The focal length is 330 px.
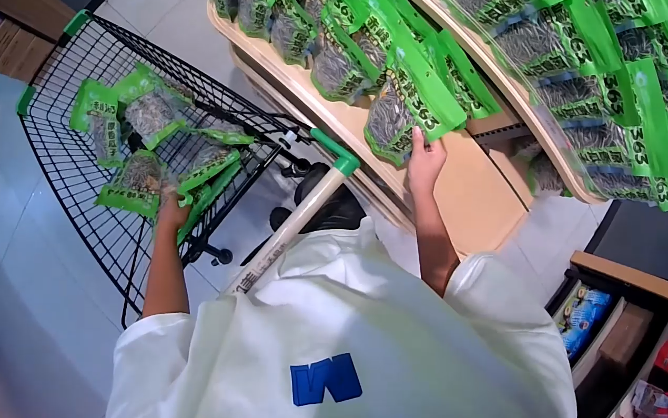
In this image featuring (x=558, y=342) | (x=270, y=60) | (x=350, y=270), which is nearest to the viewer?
(x=558, y=342)

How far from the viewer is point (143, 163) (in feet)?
2.704

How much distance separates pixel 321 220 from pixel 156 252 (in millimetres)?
314

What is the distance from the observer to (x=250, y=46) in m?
0.688

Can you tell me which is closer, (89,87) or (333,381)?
(333,381)

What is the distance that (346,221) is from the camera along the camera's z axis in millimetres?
605

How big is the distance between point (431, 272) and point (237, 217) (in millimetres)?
1015

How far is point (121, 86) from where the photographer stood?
780 millimetres

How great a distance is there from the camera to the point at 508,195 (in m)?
0.737

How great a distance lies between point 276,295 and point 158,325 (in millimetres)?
149

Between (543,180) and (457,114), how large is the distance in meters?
0.431

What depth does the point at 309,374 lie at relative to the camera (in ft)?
0.785

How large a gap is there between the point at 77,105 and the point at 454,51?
1070 mm

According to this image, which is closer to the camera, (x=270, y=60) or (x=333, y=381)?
(x=333, y=381)

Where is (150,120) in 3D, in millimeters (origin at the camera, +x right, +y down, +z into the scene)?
(-519, -260, 798)

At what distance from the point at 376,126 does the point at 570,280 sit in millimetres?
1748

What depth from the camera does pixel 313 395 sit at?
0.215m

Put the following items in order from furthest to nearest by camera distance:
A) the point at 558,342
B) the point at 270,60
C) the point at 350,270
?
the point at 270,60, the point at 350,270, the point at 558,342

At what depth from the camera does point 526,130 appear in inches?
22.22

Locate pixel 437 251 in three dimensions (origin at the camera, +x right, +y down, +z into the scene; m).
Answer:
(0.161, 0.065, 0.481)

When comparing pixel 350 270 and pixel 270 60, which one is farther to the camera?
pixel 270 60

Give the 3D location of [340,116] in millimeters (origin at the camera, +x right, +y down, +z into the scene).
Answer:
(19, -226, 773)

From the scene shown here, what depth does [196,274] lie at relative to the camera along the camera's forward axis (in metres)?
1.240
